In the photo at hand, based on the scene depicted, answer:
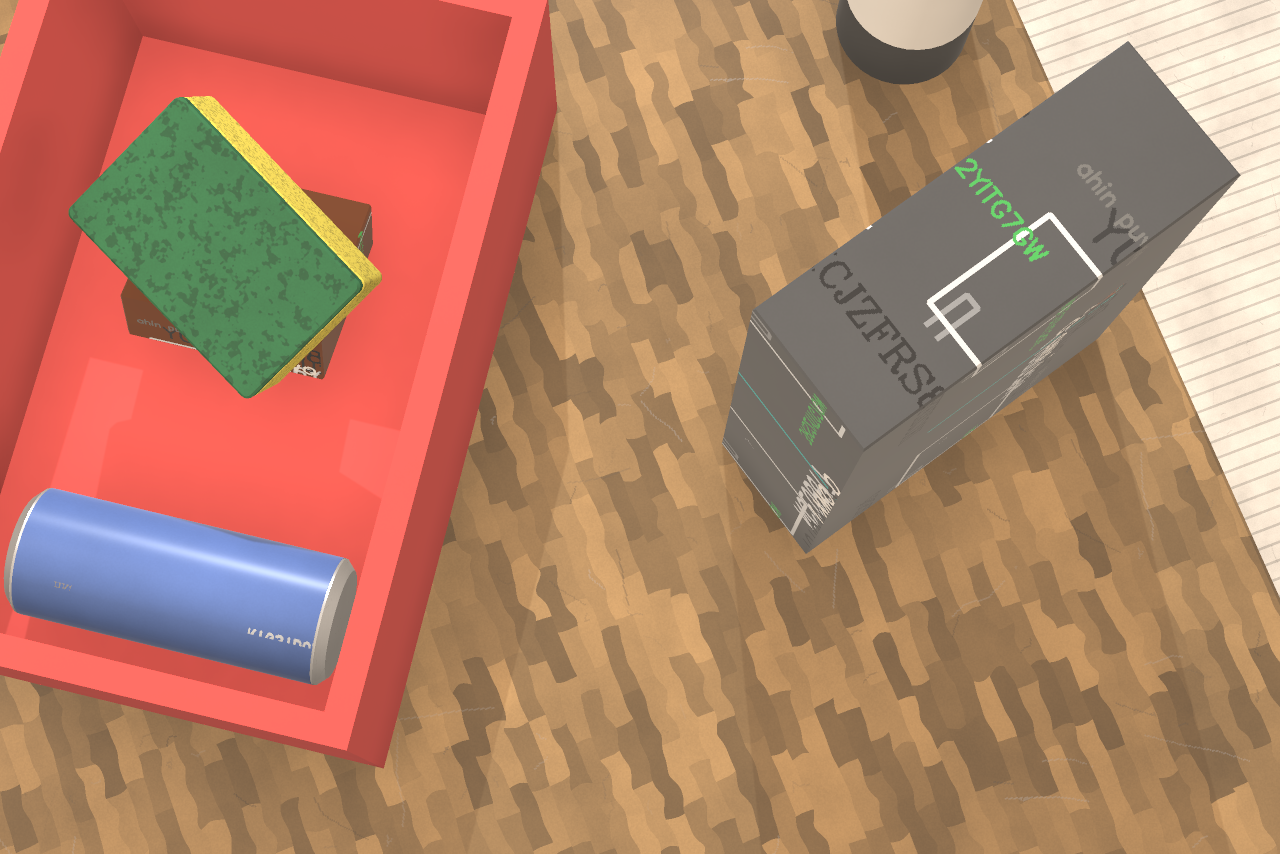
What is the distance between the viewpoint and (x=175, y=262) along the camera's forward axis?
81.2 cm

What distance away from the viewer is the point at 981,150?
2.293 feet

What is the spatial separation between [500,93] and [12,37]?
0.191m

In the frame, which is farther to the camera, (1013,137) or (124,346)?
(124,346)

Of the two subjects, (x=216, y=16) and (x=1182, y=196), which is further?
(x=216, y=16)

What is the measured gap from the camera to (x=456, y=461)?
0.867 metres

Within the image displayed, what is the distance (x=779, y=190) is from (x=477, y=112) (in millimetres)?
139

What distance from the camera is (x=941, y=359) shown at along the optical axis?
0.683 metres

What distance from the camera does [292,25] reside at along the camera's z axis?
0.875 metres

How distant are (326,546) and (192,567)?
2.81 inches

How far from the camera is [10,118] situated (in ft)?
2.623

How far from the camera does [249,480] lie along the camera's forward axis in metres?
0.889

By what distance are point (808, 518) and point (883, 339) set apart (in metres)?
0.161

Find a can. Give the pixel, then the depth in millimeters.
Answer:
[180, 585], 826 millimeters

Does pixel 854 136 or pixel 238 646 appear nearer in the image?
pixel 238 646

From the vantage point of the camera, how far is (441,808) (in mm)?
863

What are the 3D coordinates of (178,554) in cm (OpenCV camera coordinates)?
(-18.4, 5.1, 83.0)

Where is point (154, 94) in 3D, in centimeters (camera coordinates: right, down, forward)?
(-21.6, -14.8, 92.6)
